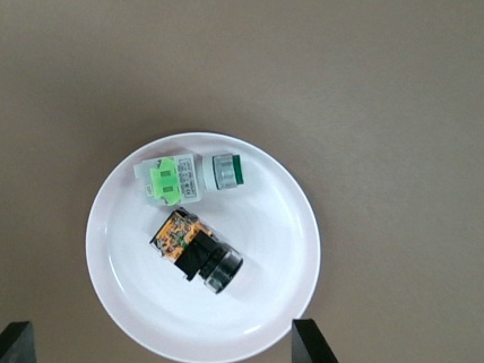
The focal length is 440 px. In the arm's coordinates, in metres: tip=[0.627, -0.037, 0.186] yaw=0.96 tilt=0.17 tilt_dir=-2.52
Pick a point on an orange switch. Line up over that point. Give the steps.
Orange switch: at (195, 253)
Where the gripper would land: (213, 230)
Gap right in the image ≈ -0.012 m
Gap up in the image ≈ -0.016 m
Image right, in the arm's axes = (cos(yaw), sin(yaw)) = (cos(0.96), sin(0.96)) = (0.574, 0.819)
Image up, in the arm's axes = (-sin(yaw), cos(yaw)) = (-0.819, 0.574)
Move = gap right · image right + gap up · image up = -0.012 · (0.574, 0.819) + (-0.016) · (-0.819, 0.574) = (0.006, -0.019) m
Target = tip + move = (0.627, -0.037) + (0.006, -0.019) = (0.633, -0.056) m
Length of the move = √(0.006² + (-0.019)²) = 0.01992 m
Lined up before moving (within 0.02 m)? 0.01992 < 0.02, so yes
